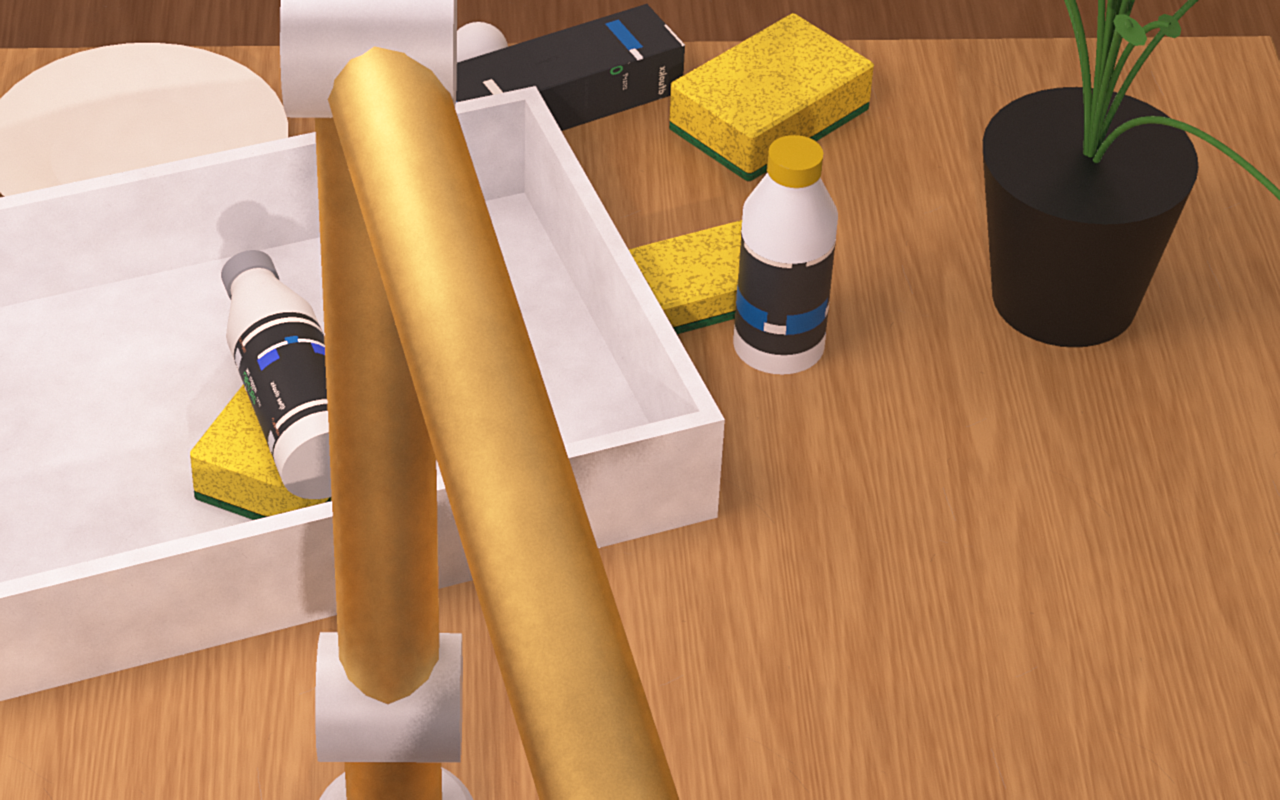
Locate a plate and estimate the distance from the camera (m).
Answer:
(129, 113), 1.845 m

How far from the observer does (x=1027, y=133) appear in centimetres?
169.0

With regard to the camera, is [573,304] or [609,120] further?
[609,120]

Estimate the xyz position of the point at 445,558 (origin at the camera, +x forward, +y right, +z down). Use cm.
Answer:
(155.8, -10.2, 8.3)

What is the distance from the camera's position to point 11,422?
1.648 metres

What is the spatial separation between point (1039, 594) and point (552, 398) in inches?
11.73

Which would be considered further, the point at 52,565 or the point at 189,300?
the point at 189,300

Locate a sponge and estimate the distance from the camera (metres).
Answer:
(769, 94), 1.826 metres

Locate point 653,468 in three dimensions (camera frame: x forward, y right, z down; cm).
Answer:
(157.1, 0.7, 3.6)

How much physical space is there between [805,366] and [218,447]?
34.4 centimetres

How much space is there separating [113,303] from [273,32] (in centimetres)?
126.4

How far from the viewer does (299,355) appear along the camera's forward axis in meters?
1.568

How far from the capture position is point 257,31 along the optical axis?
294.5 centimetres

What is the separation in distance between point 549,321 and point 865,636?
0.292 metres

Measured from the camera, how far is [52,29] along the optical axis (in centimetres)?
293.7

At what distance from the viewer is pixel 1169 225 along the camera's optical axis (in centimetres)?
166.5

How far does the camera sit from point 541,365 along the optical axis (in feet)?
5.561

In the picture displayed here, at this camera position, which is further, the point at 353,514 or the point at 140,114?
the point at 140,114

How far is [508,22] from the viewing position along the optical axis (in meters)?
2.970
